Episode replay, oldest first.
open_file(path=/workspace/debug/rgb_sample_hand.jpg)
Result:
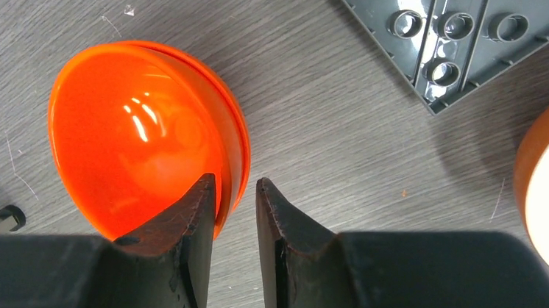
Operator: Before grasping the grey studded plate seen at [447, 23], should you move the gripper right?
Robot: yep
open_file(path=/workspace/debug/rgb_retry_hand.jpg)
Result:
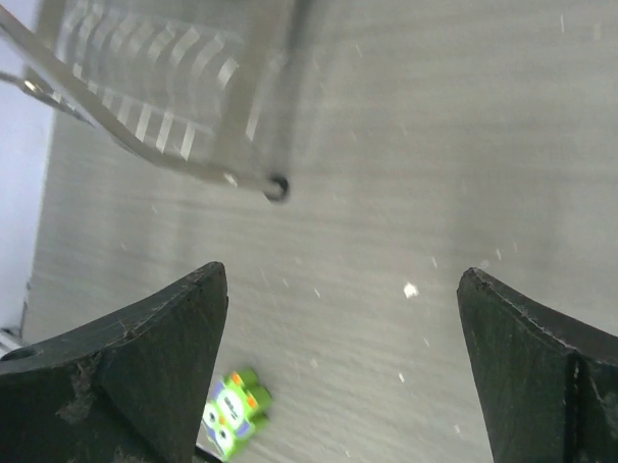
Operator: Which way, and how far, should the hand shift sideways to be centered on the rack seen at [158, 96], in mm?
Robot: That's 207 millimeters to the left.
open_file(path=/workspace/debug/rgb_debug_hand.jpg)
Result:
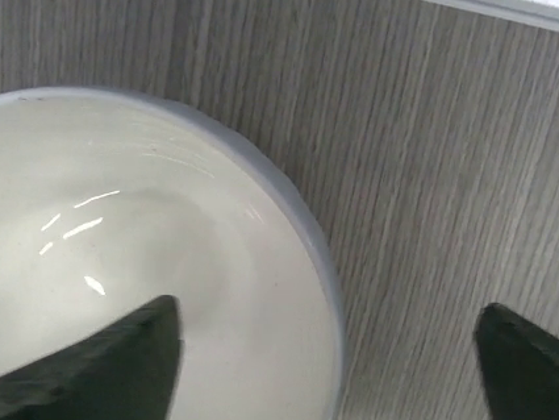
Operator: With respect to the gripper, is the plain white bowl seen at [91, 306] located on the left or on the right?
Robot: Going by the photo, left.
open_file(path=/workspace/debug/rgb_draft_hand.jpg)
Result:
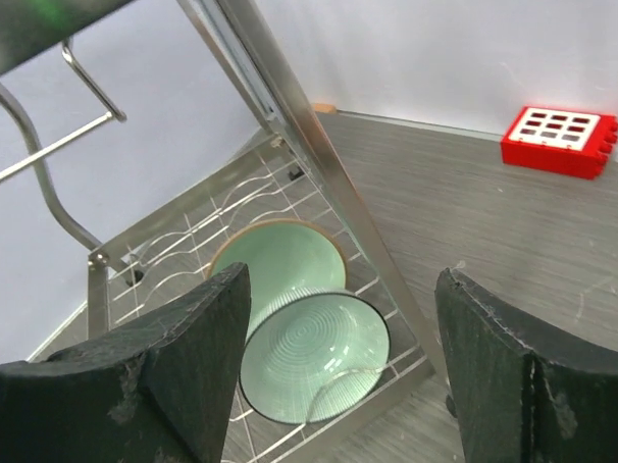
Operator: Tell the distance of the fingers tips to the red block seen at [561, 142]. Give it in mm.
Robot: 378 millimeters away.
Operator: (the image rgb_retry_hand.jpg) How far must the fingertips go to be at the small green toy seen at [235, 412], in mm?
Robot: Looks like 281 millimeters.
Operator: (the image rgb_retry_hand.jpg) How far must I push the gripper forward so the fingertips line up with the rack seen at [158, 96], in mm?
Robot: Around 336 millimeters to go.
